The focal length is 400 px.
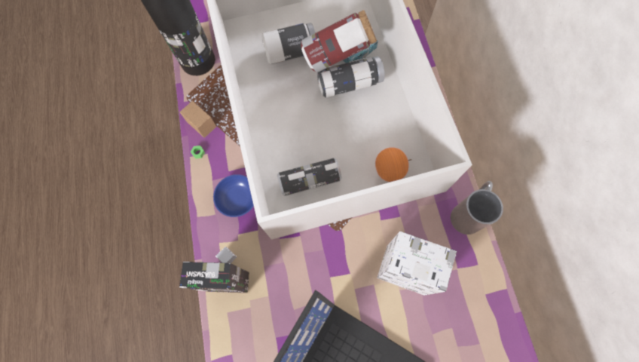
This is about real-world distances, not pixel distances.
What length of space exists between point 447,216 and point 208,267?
511mm

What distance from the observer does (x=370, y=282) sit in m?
0.831

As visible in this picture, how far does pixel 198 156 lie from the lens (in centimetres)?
91.5

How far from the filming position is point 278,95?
96.9cm

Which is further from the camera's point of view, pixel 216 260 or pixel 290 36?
pixel 290 36

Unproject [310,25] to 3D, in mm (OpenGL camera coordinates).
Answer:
(-22, 369, -947)

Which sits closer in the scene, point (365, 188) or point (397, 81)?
point (365, 188)

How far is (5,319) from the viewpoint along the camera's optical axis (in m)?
1.564

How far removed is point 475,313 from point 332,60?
60.7cm

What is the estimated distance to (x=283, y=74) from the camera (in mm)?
987

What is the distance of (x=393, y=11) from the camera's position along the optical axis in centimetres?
88.9

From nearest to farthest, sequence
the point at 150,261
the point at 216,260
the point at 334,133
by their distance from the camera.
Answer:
the point at 216,260, the point at 334,133, the point at 150,261

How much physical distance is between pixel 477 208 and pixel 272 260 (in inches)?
17.96

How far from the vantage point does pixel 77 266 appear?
1.621 meters

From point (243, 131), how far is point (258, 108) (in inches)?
7.47

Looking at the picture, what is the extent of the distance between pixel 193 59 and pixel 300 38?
256 mm

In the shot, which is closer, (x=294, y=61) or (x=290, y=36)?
(x=290, y=36)

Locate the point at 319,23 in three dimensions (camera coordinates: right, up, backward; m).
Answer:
(-0.001, 0.406, -1.031)

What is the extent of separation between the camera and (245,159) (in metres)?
0.740

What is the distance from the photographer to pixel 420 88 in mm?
855

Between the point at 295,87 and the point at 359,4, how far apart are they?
296 mm

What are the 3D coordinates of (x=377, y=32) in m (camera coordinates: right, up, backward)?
(0.149, 0.380, -1.019)

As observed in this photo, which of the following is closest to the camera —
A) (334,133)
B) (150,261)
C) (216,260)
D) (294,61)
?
(216,260)
